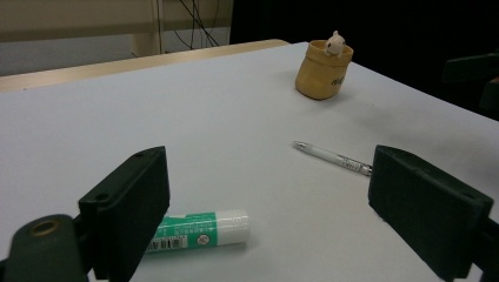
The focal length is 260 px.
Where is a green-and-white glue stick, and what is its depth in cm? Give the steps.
Location: (200, 230)
Edges: (195, 214), (198, 246)
Size in pixels = sqrt((198 - 195)**2 + (246 - 214)**2) = 32 px
True size ~ 2.4 cm
Depth = focal length * true size / size in pixels = 260 * 2.4 / 32 = 19.5 cm
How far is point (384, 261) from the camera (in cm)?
21.3
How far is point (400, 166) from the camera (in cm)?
7.7
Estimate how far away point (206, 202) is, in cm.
23.5
